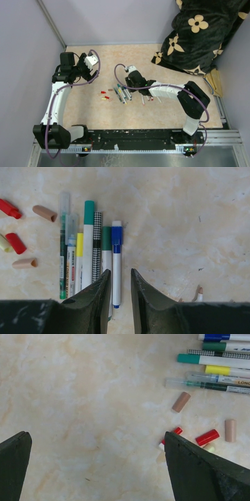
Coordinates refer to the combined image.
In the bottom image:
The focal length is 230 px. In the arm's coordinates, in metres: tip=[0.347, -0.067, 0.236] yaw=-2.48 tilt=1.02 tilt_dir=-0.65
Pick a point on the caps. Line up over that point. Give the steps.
Caps: pixel (207, 437)
Where the gripper would land: (151, 434)
Offset right in the picture ≈ 0.079 m
Offset up in the picture ≈ -0.003 m
Picture right, in the arm's axes = (cos(yaw), sin(yaw)) = (cos(-2.48), sin(-2.48)) = (-0.789, -0.614)
Picture up, in the arm's axes = (-sin(yaw), cos(yaw)) = (0.614, -0.789)
Move = offset right × picture right + offset up × picture up = 0.079 × (-0.789, -0.614) + (-0.003) × (0.614, -0.789) = (-0.064, -0.046) m
New position = tip + move = (0.347, -0.067) + (-0.064, -0.046) = (0.283, -0.113) m
Length of the move = √((-0.064)² + (-0.046)²) = 0.079 m
Already lined up (within 0.02 m)? 0.079 ≥ 0.02, so no
